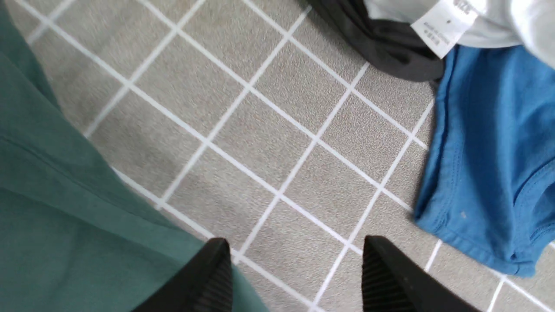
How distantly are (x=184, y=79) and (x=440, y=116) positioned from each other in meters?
0.15

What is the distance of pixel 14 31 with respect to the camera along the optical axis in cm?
17.3

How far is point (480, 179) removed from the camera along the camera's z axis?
232mm

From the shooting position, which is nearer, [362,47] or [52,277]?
[52,277]

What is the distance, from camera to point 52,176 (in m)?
0.17

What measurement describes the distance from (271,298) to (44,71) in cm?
15.1

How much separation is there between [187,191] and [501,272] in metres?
0.18

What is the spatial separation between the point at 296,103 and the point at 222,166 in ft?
0.17

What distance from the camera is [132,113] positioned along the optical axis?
18.9 cm

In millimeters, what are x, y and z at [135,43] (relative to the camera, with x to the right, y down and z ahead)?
(-73, -58, 193)

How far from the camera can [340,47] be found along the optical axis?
0.733 ft

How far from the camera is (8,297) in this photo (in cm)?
16.4

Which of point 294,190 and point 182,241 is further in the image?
point 294,190

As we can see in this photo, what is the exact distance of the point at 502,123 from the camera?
0.740 feet

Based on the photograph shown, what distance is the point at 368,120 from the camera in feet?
0.73

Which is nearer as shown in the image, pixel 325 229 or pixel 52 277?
pixel 52 277

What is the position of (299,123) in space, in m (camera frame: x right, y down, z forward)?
(0.007, -0.021, 0.212)

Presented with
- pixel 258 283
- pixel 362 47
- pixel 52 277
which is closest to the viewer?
pixel 52 277

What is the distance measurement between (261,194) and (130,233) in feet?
0.21

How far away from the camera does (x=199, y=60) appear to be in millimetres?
201

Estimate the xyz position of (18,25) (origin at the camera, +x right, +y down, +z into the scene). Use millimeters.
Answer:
(-121, -62, 178)

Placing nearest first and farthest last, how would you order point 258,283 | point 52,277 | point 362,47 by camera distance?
point 52,277
point 258,283
point 362,47
